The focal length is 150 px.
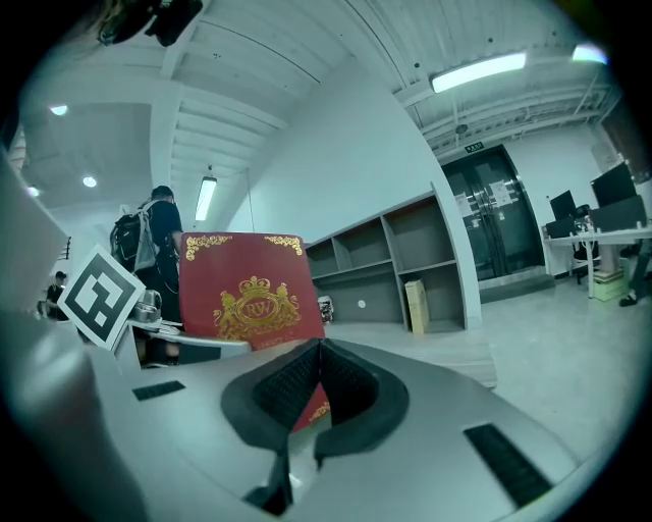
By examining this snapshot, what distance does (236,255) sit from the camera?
18.4cm

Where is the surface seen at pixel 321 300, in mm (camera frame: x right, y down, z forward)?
(-24, 262, 1024)

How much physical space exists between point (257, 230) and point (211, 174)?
4.108 ft

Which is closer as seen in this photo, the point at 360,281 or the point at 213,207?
the point at 360,281

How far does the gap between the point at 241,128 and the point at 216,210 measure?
1.898 meters

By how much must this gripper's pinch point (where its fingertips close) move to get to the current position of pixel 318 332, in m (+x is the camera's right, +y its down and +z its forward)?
(-0.003, 0.049, 0.103)

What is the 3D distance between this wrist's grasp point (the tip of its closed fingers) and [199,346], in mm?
117

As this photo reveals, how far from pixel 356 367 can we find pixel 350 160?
109.6 cm

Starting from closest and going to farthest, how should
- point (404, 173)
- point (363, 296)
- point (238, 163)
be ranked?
point (404, 173)
point (363, 296)
point (238, 163)

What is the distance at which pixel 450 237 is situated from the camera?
1.569 ft

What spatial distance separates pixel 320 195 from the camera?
1085 millimetres

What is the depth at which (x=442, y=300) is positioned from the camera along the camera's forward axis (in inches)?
23.42

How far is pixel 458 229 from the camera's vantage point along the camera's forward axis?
21.79 inches

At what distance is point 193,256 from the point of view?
0.153 meters

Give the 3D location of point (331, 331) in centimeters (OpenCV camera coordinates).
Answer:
(3.8, 40.7, 84.6)

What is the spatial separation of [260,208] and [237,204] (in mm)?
866

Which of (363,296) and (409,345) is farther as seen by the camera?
(363,296)

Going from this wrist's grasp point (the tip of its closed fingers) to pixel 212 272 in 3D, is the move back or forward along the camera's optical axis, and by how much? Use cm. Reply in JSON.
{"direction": "forward", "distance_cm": 5.6}

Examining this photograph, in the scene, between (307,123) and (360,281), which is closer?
(360,281)

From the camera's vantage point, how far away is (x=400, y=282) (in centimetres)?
63.1

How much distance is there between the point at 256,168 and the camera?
176.5 cm

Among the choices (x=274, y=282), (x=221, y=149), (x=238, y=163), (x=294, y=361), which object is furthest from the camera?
(x=238, y=163)

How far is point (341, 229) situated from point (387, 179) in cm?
38.1

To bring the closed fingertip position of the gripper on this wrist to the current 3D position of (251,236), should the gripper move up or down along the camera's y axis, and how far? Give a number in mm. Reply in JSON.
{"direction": "up", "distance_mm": 89}

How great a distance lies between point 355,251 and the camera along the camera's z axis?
0.916 m

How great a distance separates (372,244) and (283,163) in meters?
1.237

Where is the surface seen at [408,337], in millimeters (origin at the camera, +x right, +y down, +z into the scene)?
(339, 312, 548)
